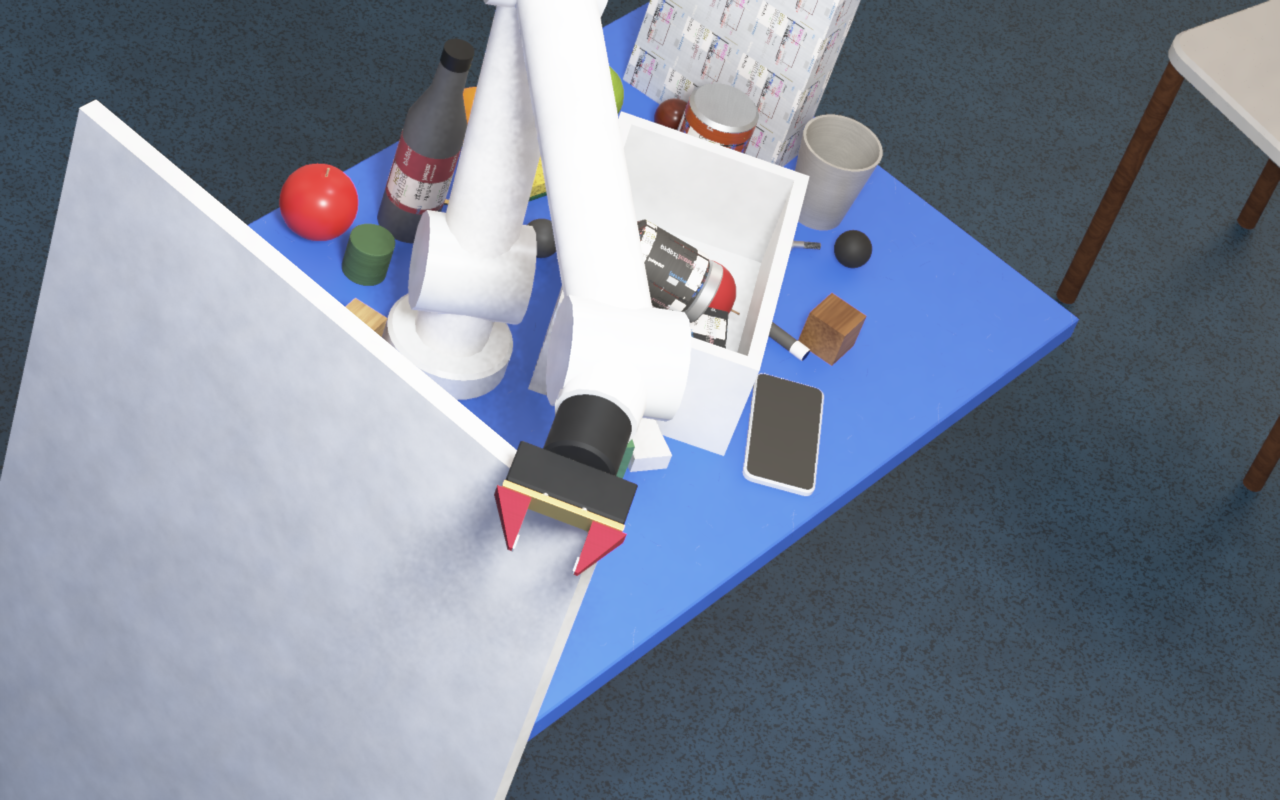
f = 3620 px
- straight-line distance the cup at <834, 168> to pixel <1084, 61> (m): 1.8
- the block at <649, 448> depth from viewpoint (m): 3.5
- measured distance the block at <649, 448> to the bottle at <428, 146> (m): 0.4
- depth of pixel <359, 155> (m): 4.8
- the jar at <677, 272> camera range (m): 3.5
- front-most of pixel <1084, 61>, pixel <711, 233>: pixel <711, 233>
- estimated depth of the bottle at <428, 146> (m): 3.5
